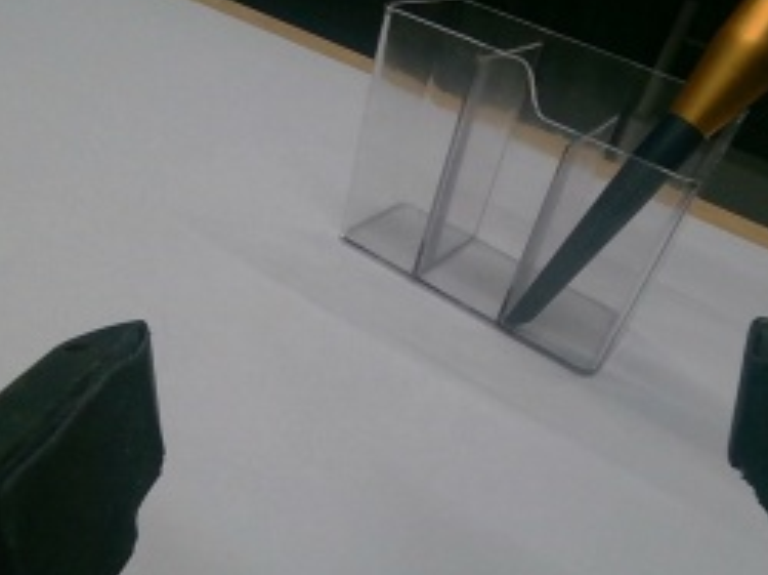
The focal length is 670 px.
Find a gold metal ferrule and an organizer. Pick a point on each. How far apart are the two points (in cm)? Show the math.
Gold metal ferrule: pixel (763, 38), depth ≈ 22.1 cm
Organizer: pixel (511, 115), depth ≈ 23.2 cm
Gap in the image plane ≈ 8.6 cm
Depth gap = 23.2 - 22.1 = 1.1 cm
Distance = √(gap in the image plane² + depth gap²) = √(8.6² + 1.1²) = 8.7 cm
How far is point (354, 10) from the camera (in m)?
1.757
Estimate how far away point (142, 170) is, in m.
0.312
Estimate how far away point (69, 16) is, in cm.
45.2
